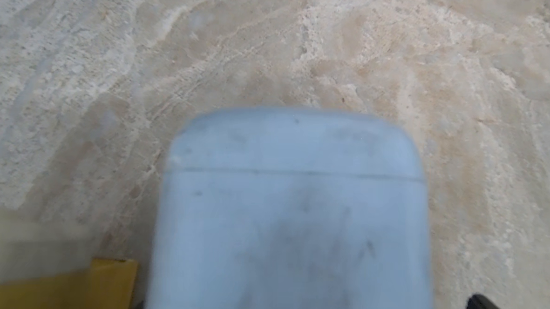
Query: What's the distance between the gripper's fingertips and the blue pencil sharpener @ x=288, y=232?
Result: 5.2 centimetres
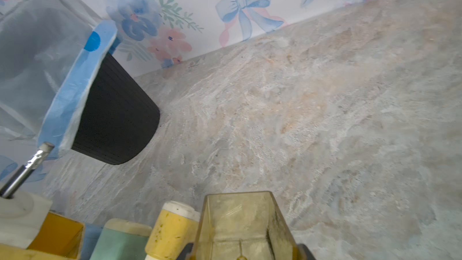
Query: What's the distance between the gripper's fingertips and the lined trash bin @ x=112, y=114?
Result: 41.4 centimetres
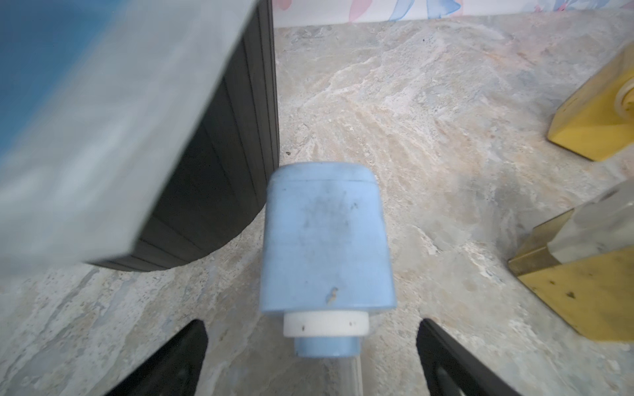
Query: What's the distance between the gripper's fingertips and the blue pencil sharpener @ x=325, y=240?
Result: 3.7 centimetres
